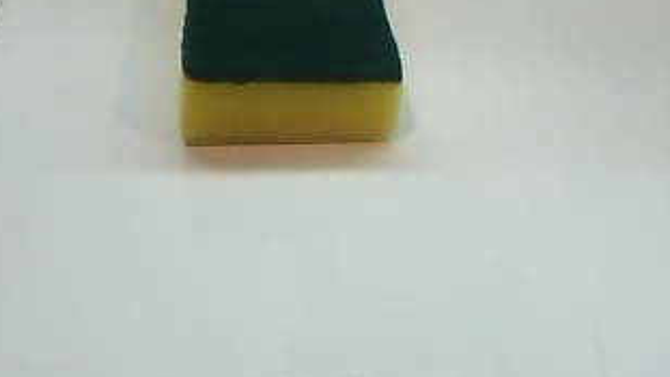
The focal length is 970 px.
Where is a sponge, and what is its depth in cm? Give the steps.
Location: (291, 52)
Edges: (186, 19), (386, 19)
Size in the image = 386 - 186 = 200 px
Physical size ≈ 6.7 cm
Distance from the camera = focal length * physical size / size in the image = 970 * 6.7 / 200 = 32.5 cm
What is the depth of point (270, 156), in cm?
31.9
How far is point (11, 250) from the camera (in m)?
0.28
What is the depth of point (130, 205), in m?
0.29
